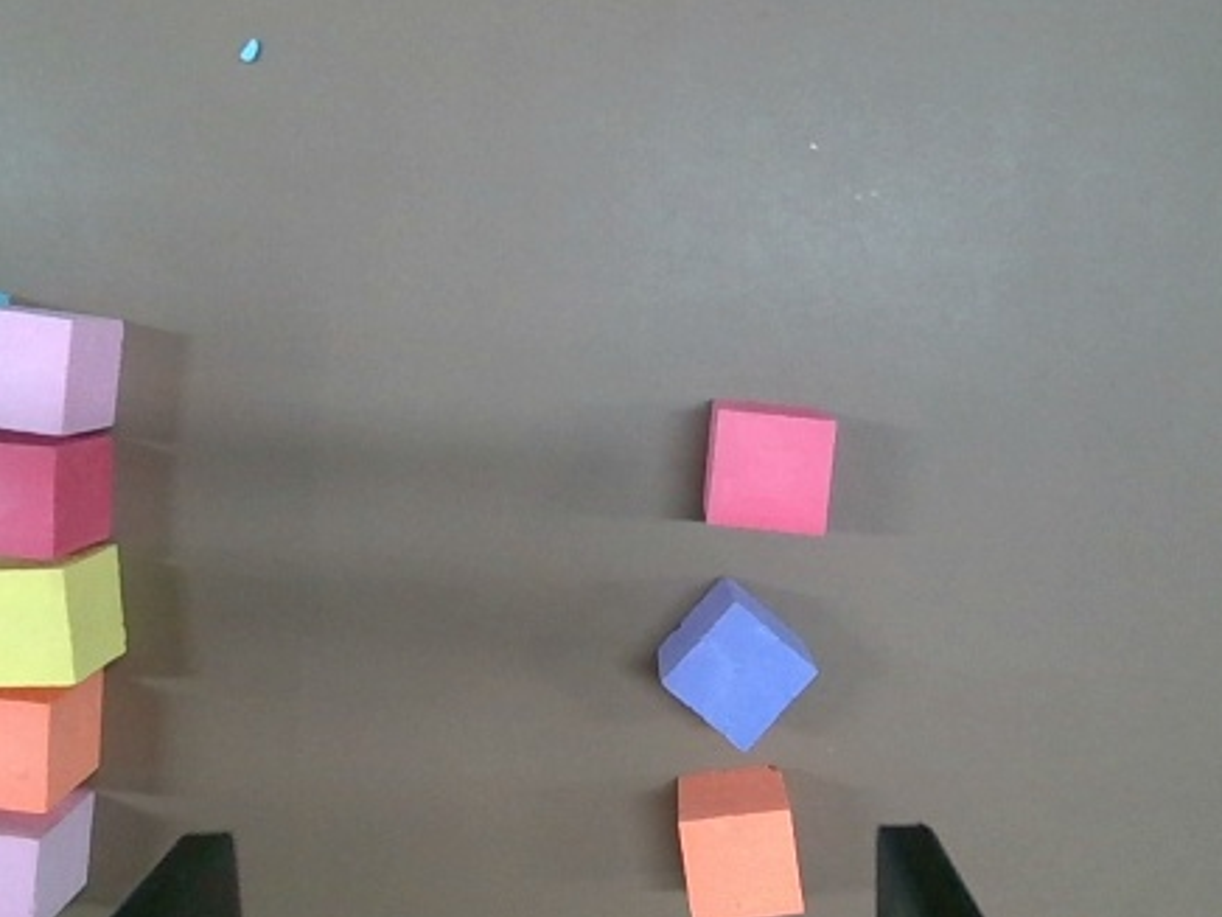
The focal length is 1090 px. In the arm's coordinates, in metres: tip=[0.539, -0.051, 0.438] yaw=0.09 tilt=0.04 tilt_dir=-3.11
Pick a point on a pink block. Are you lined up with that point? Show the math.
Pink block: at (772, 455)
Where the gripper would land: (634, 464)
Error right in the picture ~ 0.069 m
Error up in the picture ~ 0.013 m
Picture right, in the arm's axes = (cos(yaw), sin(yaw)) = (cos(0.09), sin(0.09)) = (0.996, 0.090)
Picture up, in the arm's axes = (-sin(yaw), cos(yaw)) = (-0.090, 0.996)
Move = error right * picture right + error up * picture up = 0.069 * (0.996, 0.090) + 0.013 * (-0.090, 0.996) = (0.068, 0.019) m
Goal = tip + move = (0.539, -0.051) + (0.068, 0.019) = (0.607, -0.032) m
Length of the move = sqrt(0.068**2 + 0.019**2) = 0.071 m
Lined up (within 0.02 m)? 0.071 >= 0.02, so no
